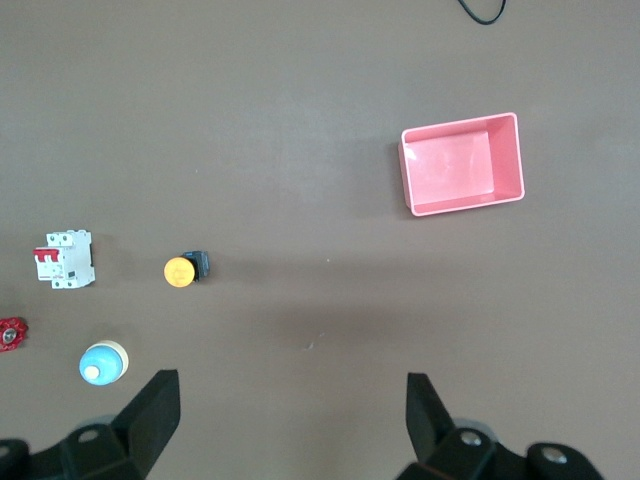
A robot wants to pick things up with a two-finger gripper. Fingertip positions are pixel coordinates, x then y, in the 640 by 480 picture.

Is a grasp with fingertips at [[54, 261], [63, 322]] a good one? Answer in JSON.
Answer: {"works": false, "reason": "finger_hits_object"}

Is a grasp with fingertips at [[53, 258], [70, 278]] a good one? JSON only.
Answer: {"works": false, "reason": "too_narrow"}

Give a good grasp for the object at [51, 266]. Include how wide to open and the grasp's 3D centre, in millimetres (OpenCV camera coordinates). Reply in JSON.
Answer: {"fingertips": [[54, 229], [69, 291]], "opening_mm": 89, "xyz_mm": [-365, 26, 538]}

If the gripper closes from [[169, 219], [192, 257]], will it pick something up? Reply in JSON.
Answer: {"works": false, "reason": "finger_hits_object"}

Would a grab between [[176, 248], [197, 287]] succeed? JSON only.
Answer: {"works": true}

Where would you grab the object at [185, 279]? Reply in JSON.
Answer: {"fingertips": [[176, 249], [197, 287]]}

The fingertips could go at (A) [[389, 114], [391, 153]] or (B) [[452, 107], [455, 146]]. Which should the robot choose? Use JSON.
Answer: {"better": "B", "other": "slips"}

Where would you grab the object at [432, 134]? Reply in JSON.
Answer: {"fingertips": [[449, 117], [451, 138]]}

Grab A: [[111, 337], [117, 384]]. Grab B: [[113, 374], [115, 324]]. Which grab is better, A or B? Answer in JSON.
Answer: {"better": "A", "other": "finger_hits_object"}

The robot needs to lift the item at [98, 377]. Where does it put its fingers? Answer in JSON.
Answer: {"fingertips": [[90, 340], [124, 381]]}

